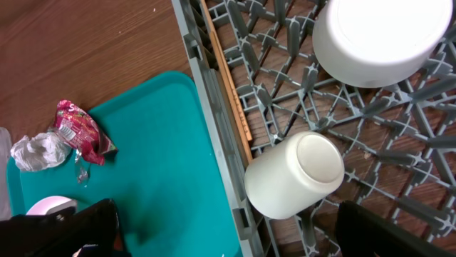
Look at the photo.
[request] Teleop question: on the wrist feed, do I drive up or down to aim at the white bowl at 378,36?
[reply] Up.
[request] Does the hand's line of travel pass the white cup at 292,175 at a distance of 50 mm or less? Yes or no?
[reply] No.
[request] Nearer to the end effector: the crumpled paper at 35,151 or the thin wooden strip at 228,85?
[reply] The thin wooden strip.
[request] After a 50 mm push forward along its pointing axis, is the end effector still shy of the white cup at 292,175? Yes or no?
[reply] Yes.
[request] How far the fingers are from the red wrapper at 78,132?
[reply] 374 mm.
[request] Can you see if the white bowl at 378,36 is left of the fingertips? Yes or no?
[reply] No.
